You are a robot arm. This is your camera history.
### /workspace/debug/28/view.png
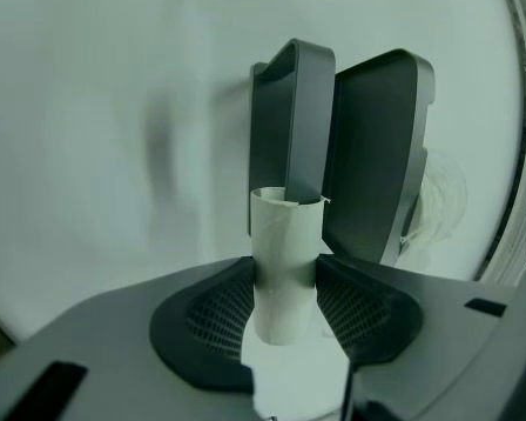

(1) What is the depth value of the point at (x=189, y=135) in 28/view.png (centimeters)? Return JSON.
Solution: {"answer_cm": 12.5}
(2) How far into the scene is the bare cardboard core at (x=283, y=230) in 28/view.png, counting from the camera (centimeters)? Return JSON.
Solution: {"answer_cm": 8.1}
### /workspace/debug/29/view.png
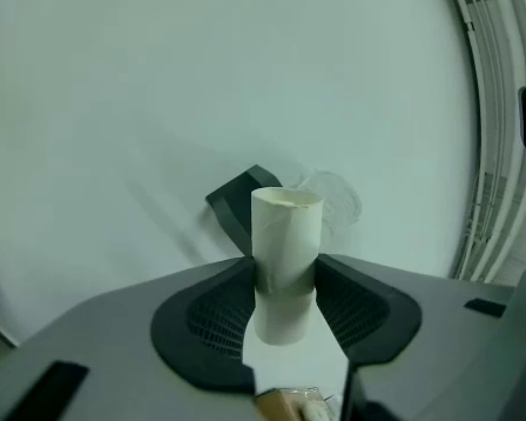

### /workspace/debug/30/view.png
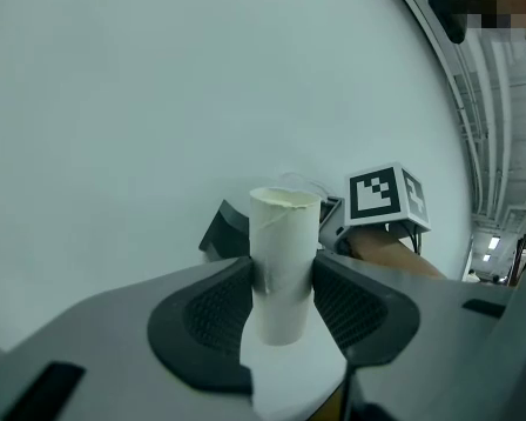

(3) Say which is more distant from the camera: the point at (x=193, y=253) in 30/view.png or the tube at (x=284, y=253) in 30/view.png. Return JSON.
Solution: {"answer": "point at (x=193, y=253) in 30/view.png"}
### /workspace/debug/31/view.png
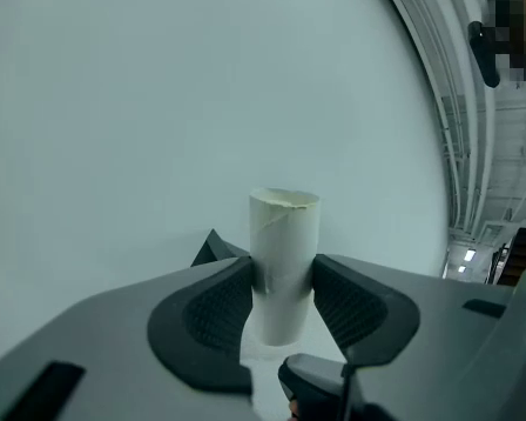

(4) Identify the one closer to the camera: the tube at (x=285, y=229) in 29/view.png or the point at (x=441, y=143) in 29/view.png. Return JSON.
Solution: {"answer": "tube at (x=285, y=229) in 29/view.png"}
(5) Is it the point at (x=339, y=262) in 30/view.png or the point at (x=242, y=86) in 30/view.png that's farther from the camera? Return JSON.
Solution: {"answer": "point at (x=242, y=86) in 30/view.png"}
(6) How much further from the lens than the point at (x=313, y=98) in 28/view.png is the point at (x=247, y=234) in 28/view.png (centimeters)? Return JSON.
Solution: {"answer_cm": 11.2}
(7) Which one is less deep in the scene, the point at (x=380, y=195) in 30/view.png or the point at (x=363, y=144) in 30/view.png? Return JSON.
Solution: {"answer": "point at (x=380, y=195) in 30/view.png"}
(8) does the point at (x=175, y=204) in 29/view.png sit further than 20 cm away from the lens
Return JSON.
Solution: {"answer": true}
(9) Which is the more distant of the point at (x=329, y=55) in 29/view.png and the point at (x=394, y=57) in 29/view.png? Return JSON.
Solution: {"answer": "point at (x=394, y=57) in 29/view.png"}
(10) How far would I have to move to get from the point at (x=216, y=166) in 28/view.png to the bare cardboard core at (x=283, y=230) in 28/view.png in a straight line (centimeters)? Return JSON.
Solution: {"answer_cm": 8.8}
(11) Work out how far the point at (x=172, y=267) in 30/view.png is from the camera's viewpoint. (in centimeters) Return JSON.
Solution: {"answer_cm": 28.9}
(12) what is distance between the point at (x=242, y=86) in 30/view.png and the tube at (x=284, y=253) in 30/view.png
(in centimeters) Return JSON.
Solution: {"answer_cm": 29.8}
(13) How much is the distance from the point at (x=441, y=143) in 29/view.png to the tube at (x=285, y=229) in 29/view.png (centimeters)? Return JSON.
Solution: {"answer_cm": 81.3}
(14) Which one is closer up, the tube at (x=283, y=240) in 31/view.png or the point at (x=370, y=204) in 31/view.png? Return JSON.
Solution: {"answer": "tube at (x=283, y=240) in 31/view.png"}
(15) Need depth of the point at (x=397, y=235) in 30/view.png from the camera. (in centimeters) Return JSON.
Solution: {"answer_cm": 17.3}
